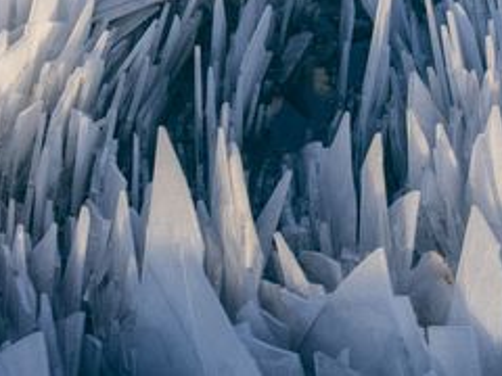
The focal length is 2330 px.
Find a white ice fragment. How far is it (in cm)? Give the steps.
Pixel: (482, 289)
Opposite edges: (473, 207), (488, 366)
Size in the image = √((488 − 473)² + (366 − 207)²) = 160 px
Real size ≈ 26.8 cm
Distance = focal length × real size / size in the image = 2330 × 26.8 / 160 = 390.3 cm
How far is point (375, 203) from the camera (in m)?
4.187
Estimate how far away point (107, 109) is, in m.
4.732
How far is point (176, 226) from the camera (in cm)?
401.3
